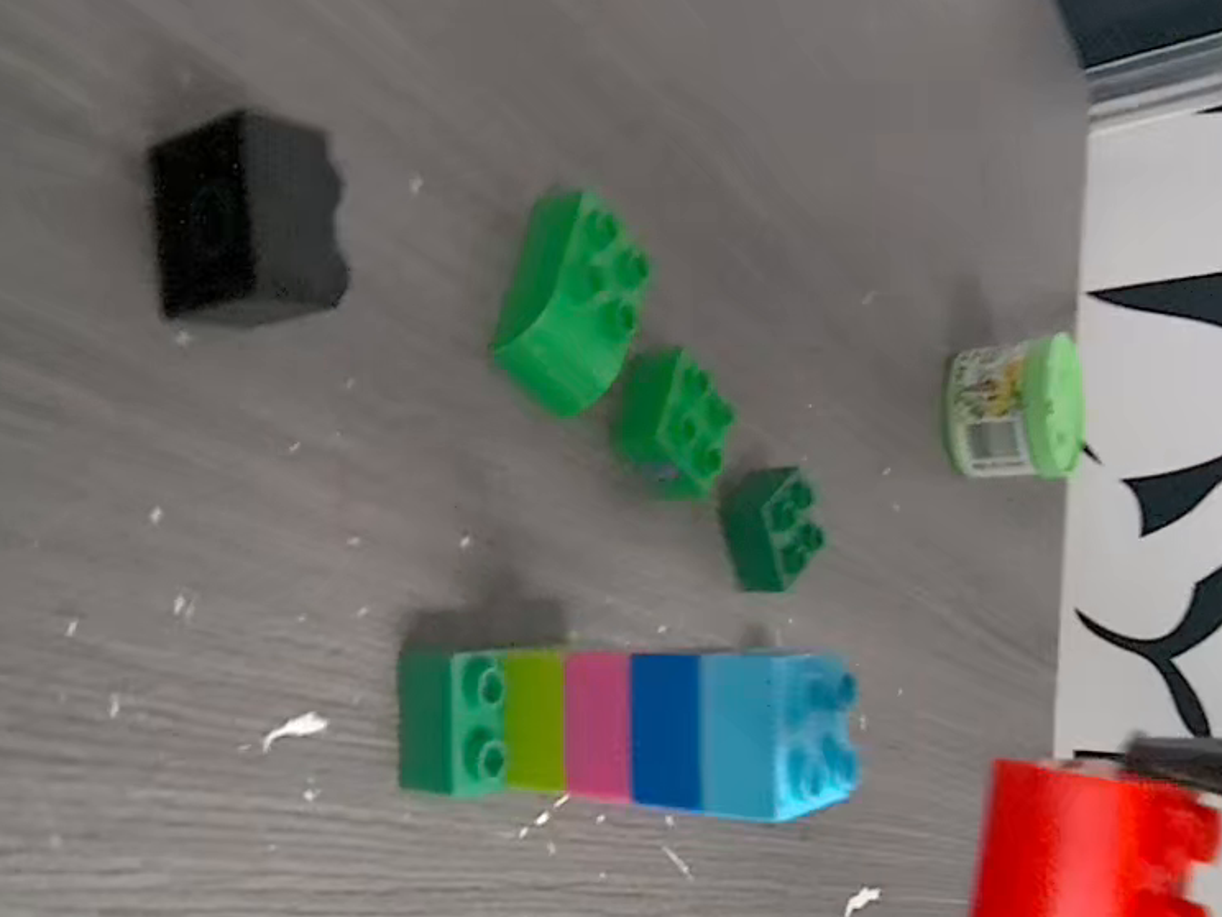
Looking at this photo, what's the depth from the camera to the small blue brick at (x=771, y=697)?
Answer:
22.6 cm
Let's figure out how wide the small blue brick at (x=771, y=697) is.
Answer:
3.4 cm
